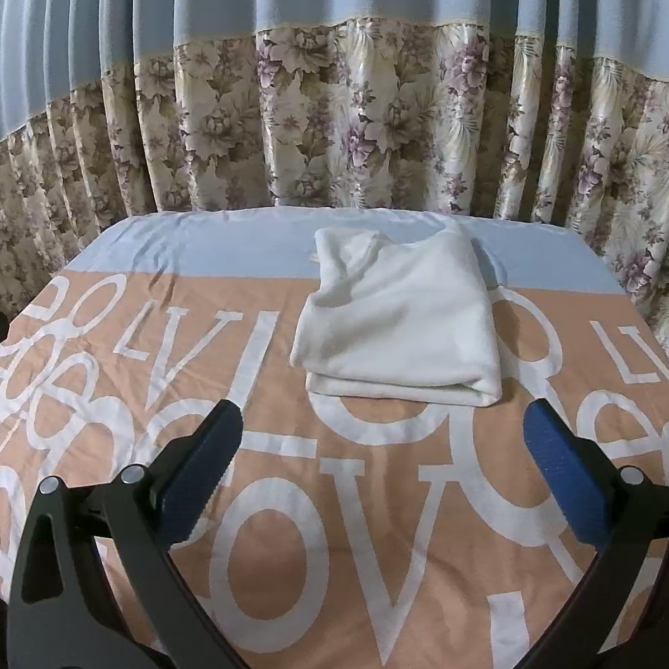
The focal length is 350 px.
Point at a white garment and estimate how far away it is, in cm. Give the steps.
Pixel: (402, 324)
Endpoints: (306, 301), (492, 315)
Apparent span = √((492 - 306)² + (315 - 301)²) = 187 px
Real span ≈ 18.4 cm
Depth = focal length × real span / apparent span = 350 × 18.4 / 187 = 34.4 cm
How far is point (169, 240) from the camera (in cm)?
55.9
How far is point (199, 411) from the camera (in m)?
0.282
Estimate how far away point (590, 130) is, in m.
0.600
